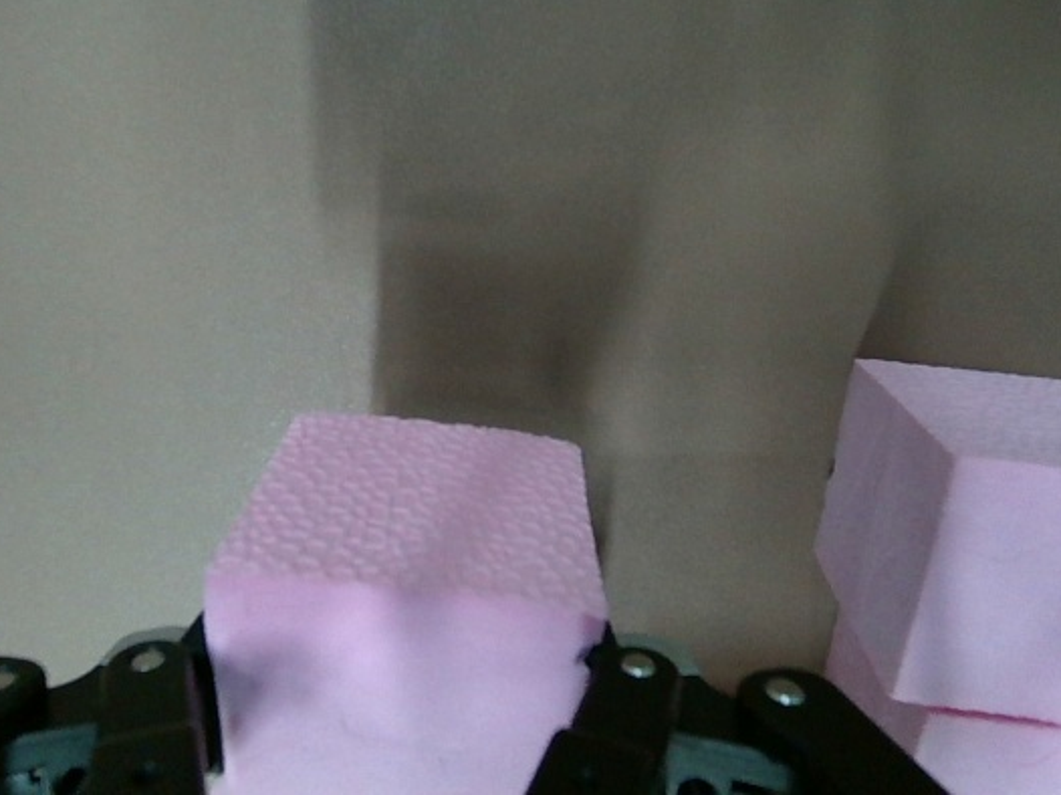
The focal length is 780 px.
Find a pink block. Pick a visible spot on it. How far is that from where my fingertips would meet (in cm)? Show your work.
Where the fingertips would meet: pixel (413, 615), depth: about 16.4 cm
Pink block: pixel (404, 592), depth: about 11.4 cm
Ahead = object depth - fingertip depth = 11.4 - 16.4 = -5.0 cm
Right of the fingertips: about 0.2 cm
Down from the fingertips: about -2.2 cm
Total distance = sqrt(ahead^2 + right^2 + down^2) = sqrt((-5.0)^2 + 0.2^2 + (-2.2)^2) = 5.5 cm
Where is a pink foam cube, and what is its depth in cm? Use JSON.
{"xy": [973, 753], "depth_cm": 18.1}
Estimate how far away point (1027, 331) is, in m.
0.208
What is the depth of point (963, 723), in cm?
17.9
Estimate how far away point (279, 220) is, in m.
0.207
